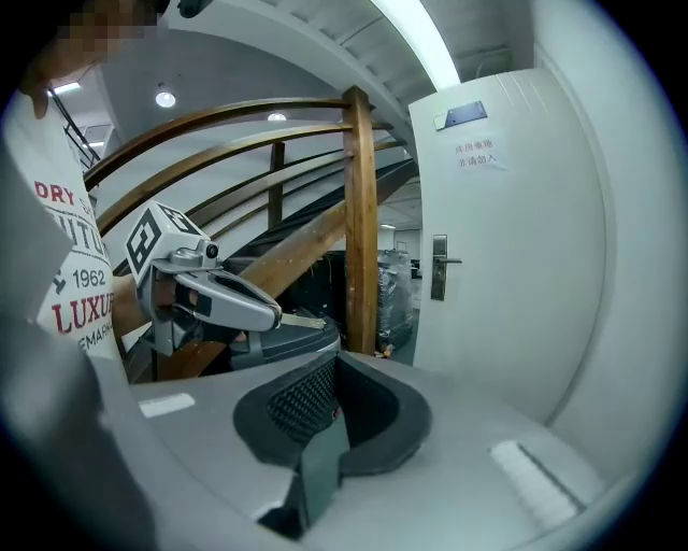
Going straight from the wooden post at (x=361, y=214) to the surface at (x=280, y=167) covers 1.77 metres.
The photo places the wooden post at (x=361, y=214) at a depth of 0.95 metres.
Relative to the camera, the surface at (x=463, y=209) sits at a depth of 0.64 metres.
